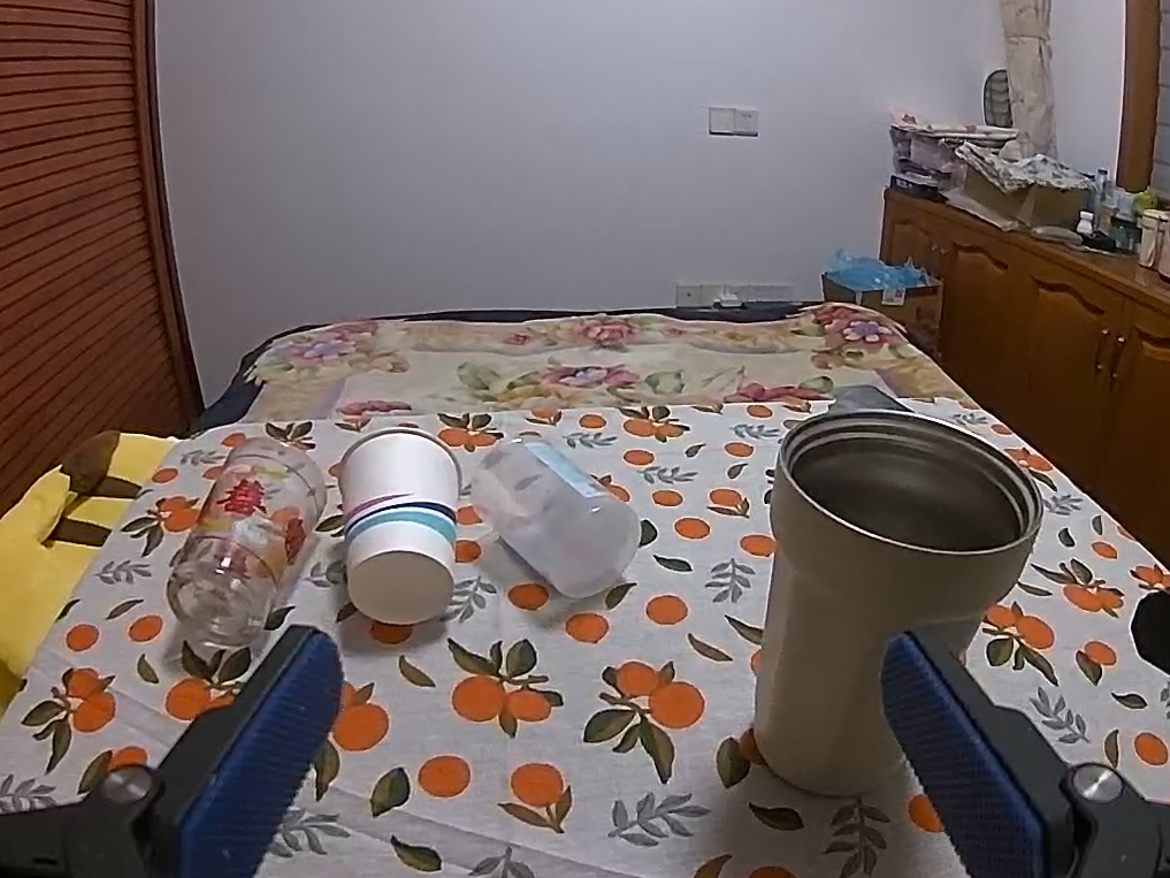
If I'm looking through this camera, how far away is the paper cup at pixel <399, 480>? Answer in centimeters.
It's about 34.3 centimeters away.
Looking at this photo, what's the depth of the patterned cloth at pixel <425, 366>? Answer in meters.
It's about 1.311 meters away.
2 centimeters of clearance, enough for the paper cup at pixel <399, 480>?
No.
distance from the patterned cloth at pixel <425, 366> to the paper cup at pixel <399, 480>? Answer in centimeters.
Best guess: 101.2 centimeters.
